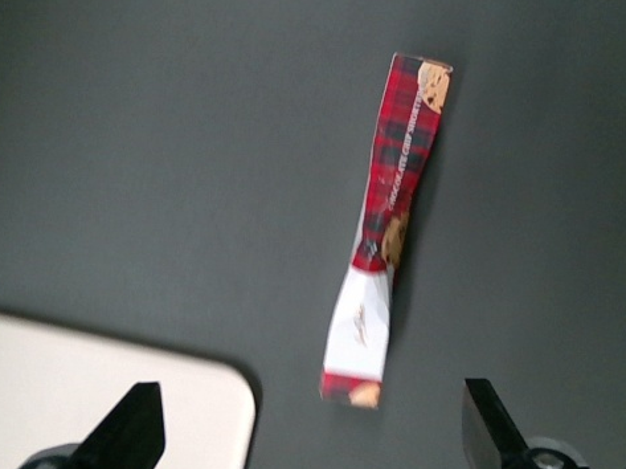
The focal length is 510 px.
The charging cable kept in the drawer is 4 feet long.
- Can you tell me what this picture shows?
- A narrow red plaid shortbread package with cookie pictures lies on a dark grey surface, with a pale rounded-corner object at the lower left and two black gripper fingers at the bottom edge.
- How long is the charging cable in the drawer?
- The charging cable is 4 feet long.
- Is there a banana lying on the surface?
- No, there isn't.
- How far is the point near (x=78, y=403) displaced sideways from the gripper fingers? Roughly is fine.
- left by 222 mm
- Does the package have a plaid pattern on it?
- Yes, it does.
